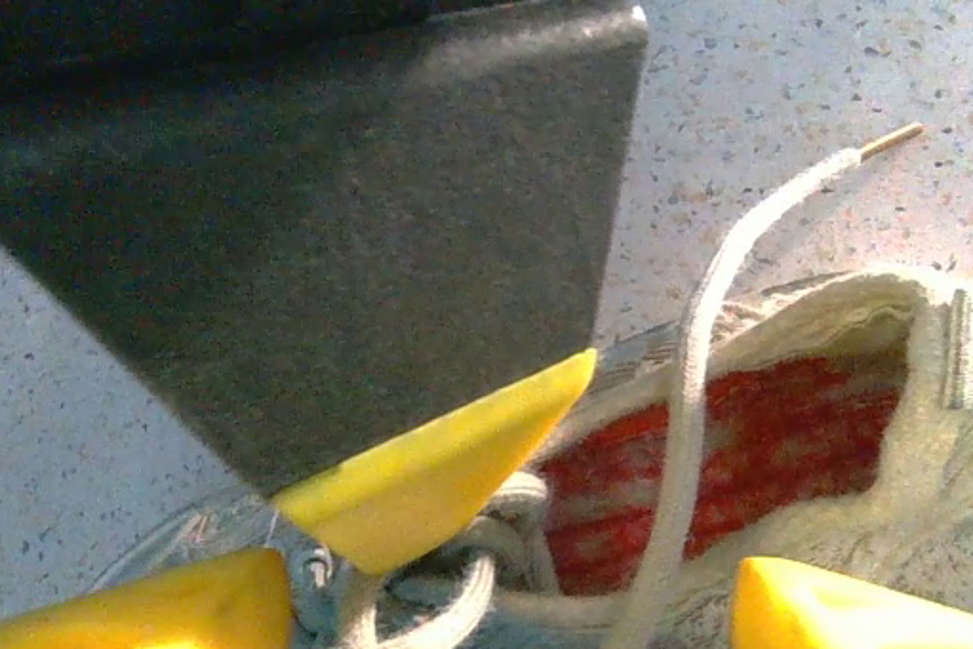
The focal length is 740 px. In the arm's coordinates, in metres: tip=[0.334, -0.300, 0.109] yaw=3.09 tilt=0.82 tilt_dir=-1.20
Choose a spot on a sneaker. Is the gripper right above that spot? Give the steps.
Sneaker: at (903, 440)
Going straight down, the gripper lands at: (571, 584)
Error right in the image ~ 0.048 m
Error up in the image ~ 0.020 m
Image right, in the arm's axes = (cos(yaw), sin(yaw)) = (cos(3.09), sin(3.09)) = (-0.999, 0.052)
Image up, in the arm's axes = (-sin(yaw), cos(yaw)) = (-0.052, -0.999)
Move = error right * image right + error up * image up = 0.048 * (-0.999, 0.052) + 0.020 * (-0.052, -0.999) = (-0.049, -0.017) m
Goal = tip + move = (0.334, -0.300) + (-0.049, -0.017) = (0.285, -0.317) m
Distance to move = sqrt((-0.049)**2 + (-0.017)**2) = 0.052 m
Lined up (within 0.02 m)? 0.052 >= 0.02, so no
